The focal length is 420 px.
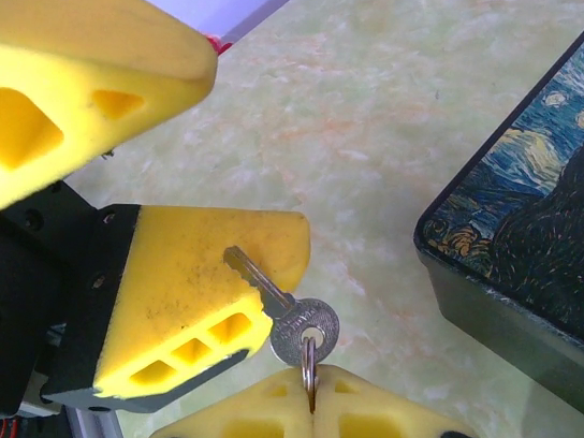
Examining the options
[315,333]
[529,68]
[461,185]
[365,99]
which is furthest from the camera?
[365,99]

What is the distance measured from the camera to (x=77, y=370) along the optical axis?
104mm

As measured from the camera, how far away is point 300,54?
0.48m

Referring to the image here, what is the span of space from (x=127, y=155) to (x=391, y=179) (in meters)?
0.33

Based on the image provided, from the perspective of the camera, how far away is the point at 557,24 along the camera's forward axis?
1.138 feet

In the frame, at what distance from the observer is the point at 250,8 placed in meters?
0.63

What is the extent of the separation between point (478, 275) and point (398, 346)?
9.9 centimetres

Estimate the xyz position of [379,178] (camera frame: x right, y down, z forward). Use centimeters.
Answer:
(6.9, -3.2, 33.0)

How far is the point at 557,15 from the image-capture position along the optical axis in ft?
1.16

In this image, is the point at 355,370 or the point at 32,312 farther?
the point at 355,370

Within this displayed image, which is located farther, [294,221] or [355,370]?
[355,370]

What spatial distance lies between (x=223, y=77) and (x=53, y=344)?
1.471 ft

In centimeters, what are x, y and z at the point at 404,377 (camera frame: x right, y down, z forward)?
(6.5, 9.2, 23.9)

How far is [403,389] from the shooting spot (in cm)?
23.6

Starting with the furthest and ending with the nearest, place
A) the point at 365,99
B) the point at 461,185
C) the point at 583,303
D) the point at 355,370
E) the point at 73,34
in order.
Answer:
the point at 365,99
the point at 355,370
the point at 461,185
the point at 583,303
the point at 73,34

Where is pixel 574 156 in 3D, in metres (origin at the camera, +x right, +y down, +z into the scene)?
(0.126, -0.028, 0.181)

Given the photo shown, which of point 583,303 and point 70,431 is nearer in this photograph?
point 583,303

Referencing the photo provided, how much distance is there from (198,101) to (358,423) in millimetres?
59

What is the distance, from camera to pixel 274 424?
71mm

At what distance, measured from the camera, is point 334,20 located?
1.618 ft

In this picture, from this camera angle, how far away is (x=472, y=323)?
215mm

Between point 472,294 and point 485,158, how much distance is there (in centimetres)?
6.7

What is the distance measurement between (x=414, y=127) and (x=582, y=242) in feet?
0.68
